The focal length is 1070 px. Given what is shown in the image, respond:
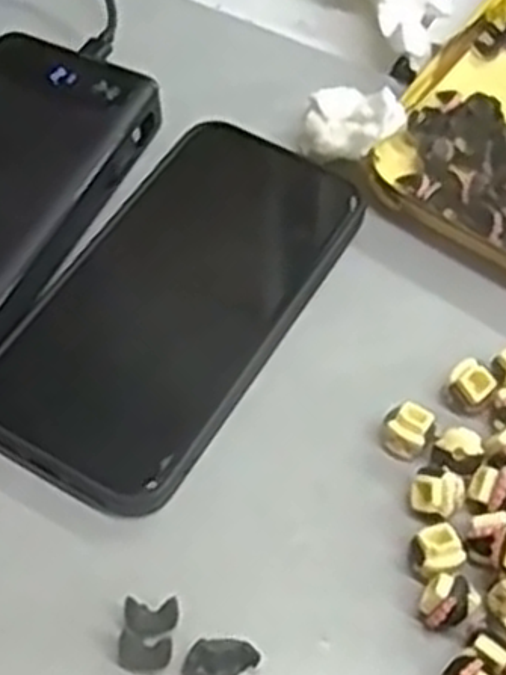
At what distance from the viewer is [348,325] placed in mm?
381

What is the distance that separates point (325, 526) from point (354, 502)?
1.3 centimetres

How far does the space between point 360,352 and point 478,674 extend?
11.8 cm

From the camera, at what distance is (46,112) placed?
0.41 metres

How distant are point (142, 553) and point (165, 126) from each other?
0.565ft

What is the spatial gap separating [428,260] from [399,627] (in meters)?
0.14

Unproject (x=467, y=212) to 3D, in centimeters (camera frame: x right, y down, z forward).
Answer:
(8.0, -4.7, 39.3)

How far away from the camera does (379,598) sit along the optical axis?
32.8 cm

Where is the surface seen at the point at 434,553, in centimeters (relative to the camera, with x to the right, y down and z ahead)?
(5.5, 6.5, 32.4)

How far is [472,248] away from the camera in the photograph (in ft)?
1.28

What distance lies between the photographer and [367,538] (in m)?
0.34

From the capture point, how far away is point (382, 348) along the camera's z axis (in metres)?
0.38

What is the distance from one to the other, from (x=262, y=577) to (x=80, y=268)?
13.2 centimetres

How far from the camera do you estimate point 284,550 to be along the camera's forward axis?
335 mm

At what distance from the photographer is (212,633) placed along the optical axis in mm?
319

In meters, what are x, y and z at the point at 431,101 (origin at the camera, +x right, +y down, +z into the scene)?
(0.073, -0.097, 0.432)

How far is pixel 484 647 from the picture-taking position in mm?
308
